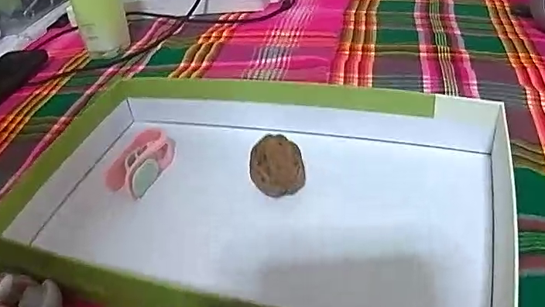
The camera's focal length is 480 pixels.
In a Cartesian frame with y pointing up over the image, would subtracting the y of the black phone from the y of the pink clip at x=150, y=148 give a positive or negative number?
negative
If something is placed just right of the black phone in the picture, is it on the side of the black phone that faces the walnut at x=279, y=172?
yes
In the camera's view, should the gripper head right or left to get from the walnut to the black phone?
left
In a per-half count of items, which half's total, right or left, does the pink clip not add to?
right
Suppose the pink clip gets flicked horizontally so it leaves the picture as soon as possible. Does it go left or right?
left
